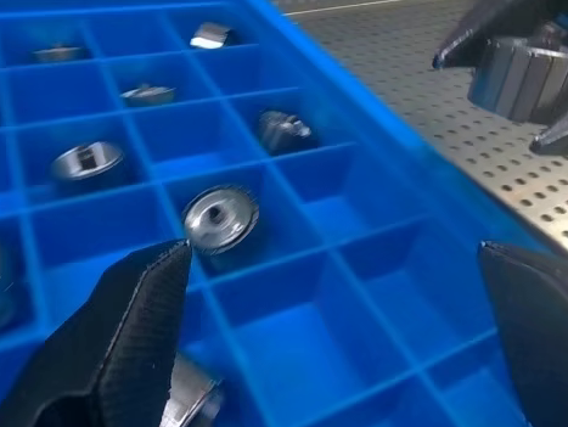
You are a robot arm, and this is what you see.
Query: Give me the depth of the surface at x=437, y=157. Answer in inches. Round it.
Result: 9 in.
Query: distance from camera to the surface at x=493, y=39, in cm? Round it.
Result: 17 cm.
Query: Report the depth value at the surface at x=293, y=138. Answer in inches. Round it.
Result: 10 in.
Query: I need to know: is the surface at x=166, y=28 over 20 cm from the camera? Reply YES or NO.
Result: YES.
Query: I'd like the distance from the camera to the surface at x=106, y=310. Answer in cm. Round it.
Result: 7 cm.
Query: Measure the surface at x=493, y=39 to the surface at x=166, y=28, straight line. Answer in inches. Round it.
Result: 9 in.
